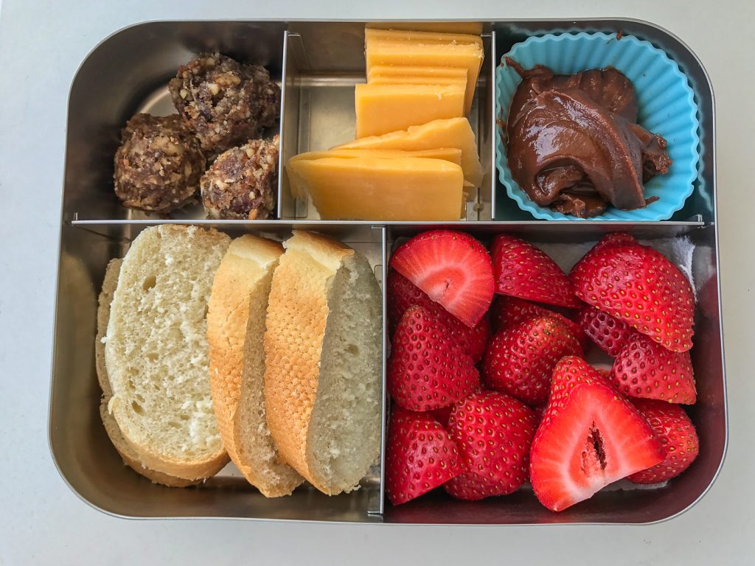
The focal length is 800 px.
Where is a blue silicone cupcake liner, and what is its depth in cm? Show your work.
Position in the image: (652, 105)
Endpoints: (516, 43), (696, 169)
Span in pixels = sqrt((696 - 516)**2 + (169 - 43)**2) = 220 px
True span ~ 6.9 cm
Distance = focal length * true span / span in pixels = 800 * 6.9 / 220 = 25.1 cm
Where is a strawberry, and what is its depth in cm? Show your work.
Position in the image: (587, 438)
Endpoints: (564, 508), (602, 377)
Span in pixels = sqrt((602 - 564)**2 + (508 - 377)**2) = 136 px
True span ~ 3.9 cm
Distance = focal length * true span / span in pixels = 800 * 3.9 / 136 = 22.9 cm
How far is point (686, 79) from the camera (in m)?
0.25
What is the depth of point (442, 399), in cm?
23.8
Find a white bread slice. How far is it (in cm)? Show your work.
Position in the image: (324, 362)
Endpoints: (317, 234), (331, 493)
Span in pixels = sqrt((331 - 317)**2 + (493 - 234)**2) = 259 px
True span ~ 7.6 cm
Distance = focal length * true span / span in pixels = 800 * 7.6 / 259 = 23.5 cm
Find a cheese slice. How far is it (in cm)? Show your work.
Position in the image: (380, 189)
Endpoints: (290, 181), (461, 193)
Span in pixels = sqrt((461 - 290)**2 + (193 - 181)**2) = 171 px
True span ~ 5.2 cm
Distance = focal length * true span / span in pixels = 800 * 5.2 / 171 = 24.3 cm
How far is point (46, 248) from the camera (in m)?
0.27
